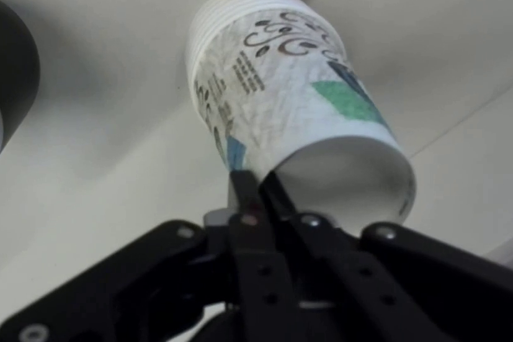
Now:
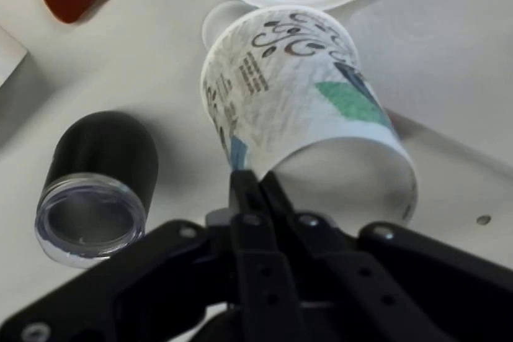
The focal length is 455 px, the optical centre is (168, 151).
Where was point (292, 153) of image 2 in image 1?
moved
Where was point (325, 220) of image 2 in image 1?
on the gripper
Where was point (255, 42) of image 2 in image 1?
moved
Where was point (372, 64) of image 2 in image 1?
out of view
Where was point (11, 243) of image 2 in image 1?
out of view
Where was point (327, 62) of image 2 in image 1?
moved
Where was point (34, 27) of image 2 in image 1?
out of view
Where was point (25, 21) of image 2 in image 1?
out of view
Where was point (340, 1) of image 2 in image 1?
out of view
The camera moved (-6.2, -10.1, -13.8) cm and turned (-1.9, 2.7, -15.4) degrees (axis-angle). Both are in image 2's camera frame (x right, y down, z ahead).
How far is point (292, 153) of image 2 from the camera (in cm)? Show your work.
In image 1: it moved, so can't triangulate
Depth ≈ 16.2 cm
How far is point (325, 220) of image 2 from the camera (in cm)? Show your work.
In image 1: it moves with the camera, so can't triangulate
Depth ≈ 13.0 cm
